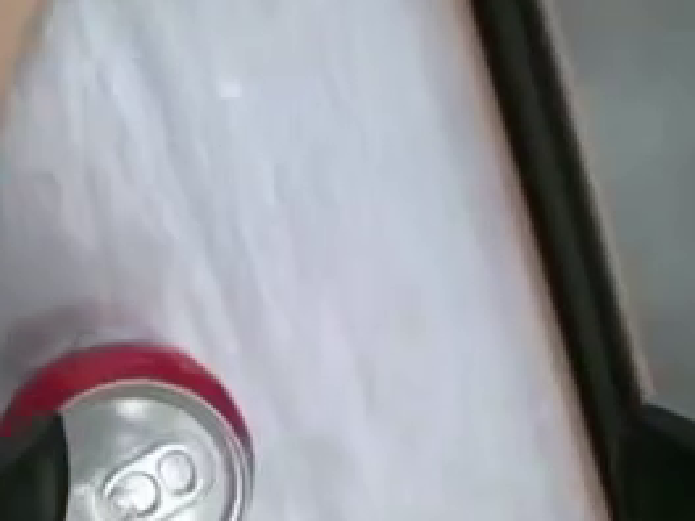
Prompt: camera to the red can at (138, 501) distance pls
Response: 8 inches

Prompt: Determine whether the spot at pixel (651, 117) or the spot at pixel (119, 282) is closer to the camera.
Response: the spot at pixel (119, 282)

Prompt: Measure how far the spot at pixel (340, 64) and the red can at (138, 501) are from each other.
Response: 8 inches

